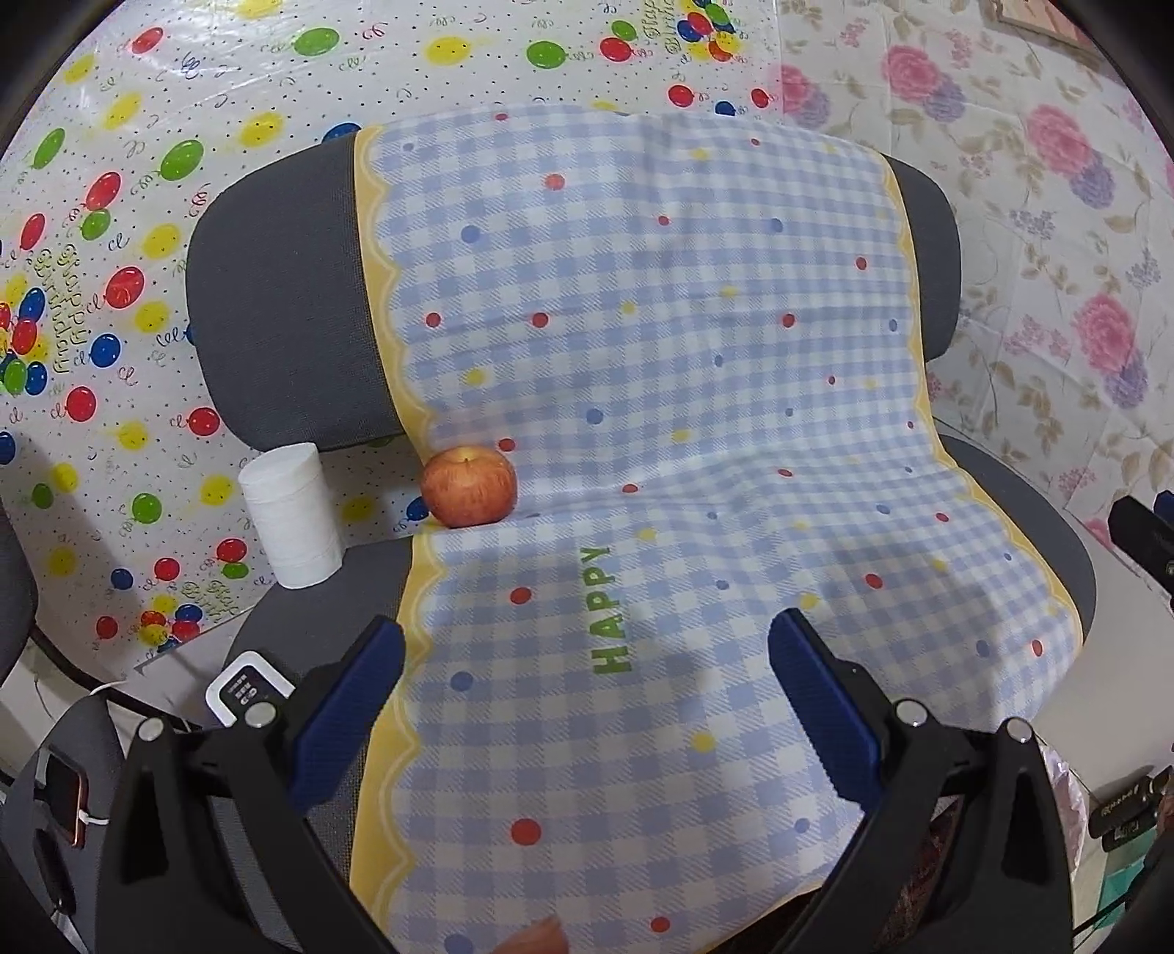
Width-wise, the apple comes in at 8.0 centimetres.
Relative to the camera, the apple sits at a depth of 35.3 centimetres.
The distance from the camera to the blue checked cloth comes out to 35.9 centimetres.
